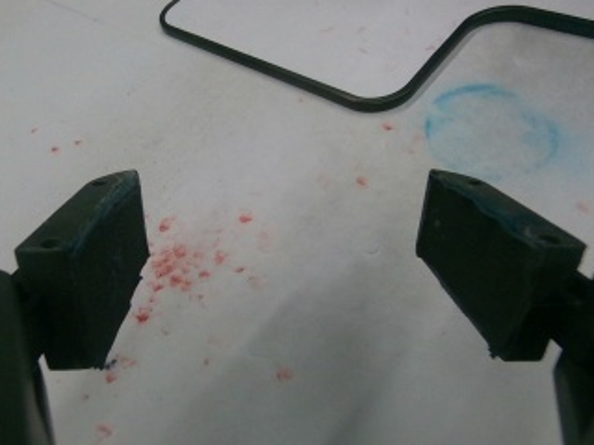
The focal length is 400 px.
The real-world distance between the spot at (245, 377) and the spot at (188, 349) is approximately 0.021 meters.
Looking at the spot at (548, 282) and the spot at (529, 399), the one further back is the spot at (529, 399).
The picture puts the spot at (114, 282) at a depth of 0.086 meters.
In camera coordinates, the spot at (245, 377) has a depth of 0.121 meters.
The vector from the spot at (574, 102) to the spot at (227, 223) has a length of 0.139 meters.
The vector from the spot at (548, 282) to the spot at (114, 282) has a length of 0.087 meters.
Of the spot at (188, 349) and the spot at (574, 102), the shallower in depth is the spot at (188, 349).
